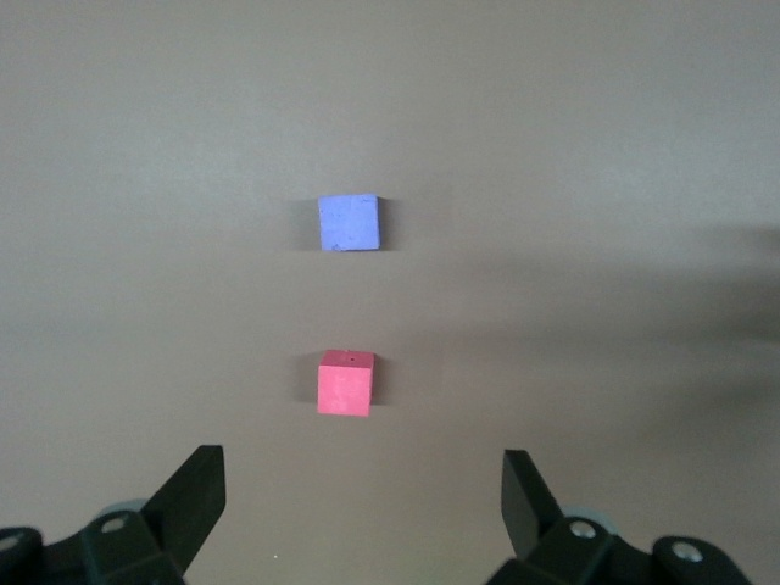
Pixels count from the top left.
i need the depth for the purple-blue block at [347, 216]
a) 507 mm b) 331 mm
a
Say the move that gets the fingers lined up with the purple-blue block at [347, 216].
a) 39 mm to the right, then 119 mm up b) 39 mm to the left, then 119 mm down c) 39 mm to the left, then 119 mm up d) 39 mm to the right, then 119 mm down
c
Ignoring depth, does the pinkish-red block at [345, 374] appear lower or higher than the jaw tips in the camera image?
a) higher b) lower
a
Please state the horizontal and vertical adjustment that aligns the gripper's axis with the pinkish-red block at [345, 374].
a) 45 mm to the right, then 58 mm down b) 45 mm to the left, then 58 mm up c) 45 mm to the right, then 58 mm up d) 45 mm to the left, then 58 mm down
d
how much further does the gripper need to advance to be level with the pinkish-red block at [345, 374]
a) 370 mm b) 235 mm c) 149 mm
a
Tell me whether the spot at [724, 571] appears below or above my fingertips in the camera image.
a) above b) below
b
